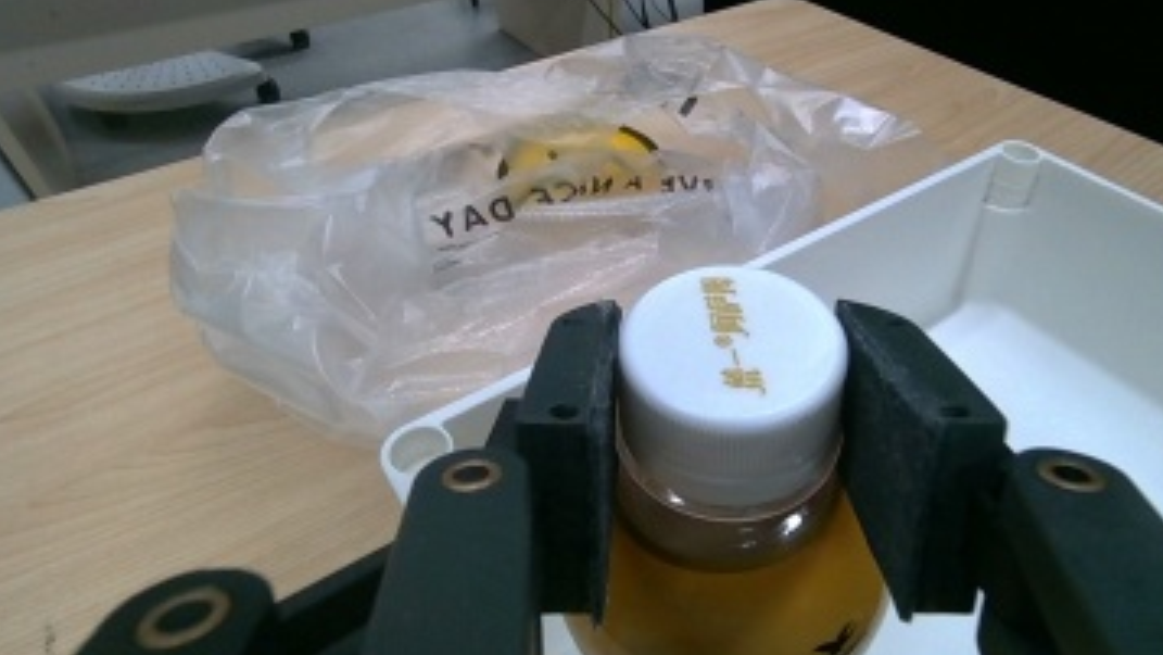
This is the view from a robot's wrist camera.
Does the width of the white cap at x=741, y=457 exceed 0.04m?
Answer: No
What's the range from the camera to the white cap at x=741, y=457?
Answer: 0.079m
